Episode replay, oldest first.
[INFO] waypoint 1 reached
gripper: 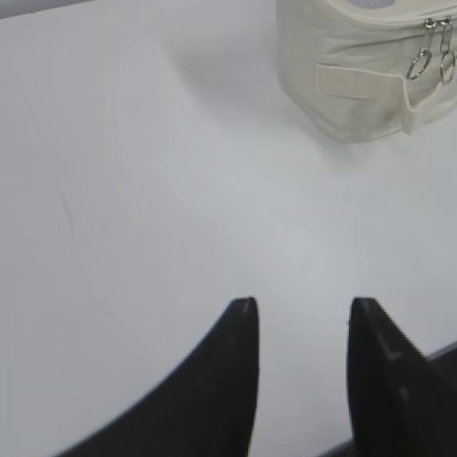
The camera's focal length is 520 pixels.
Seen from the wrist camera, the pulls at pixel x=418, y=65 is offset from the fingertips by 0.10 metres to the right.
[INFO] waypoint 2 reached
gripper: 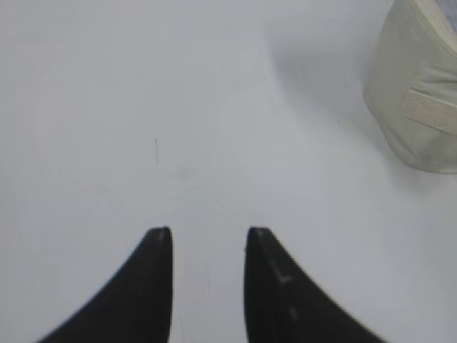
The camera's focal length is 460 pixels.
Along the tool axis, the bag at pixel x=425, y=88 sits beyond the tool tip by 0.31 metres.
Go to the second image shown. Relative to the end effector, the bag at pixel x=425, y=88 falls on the right.
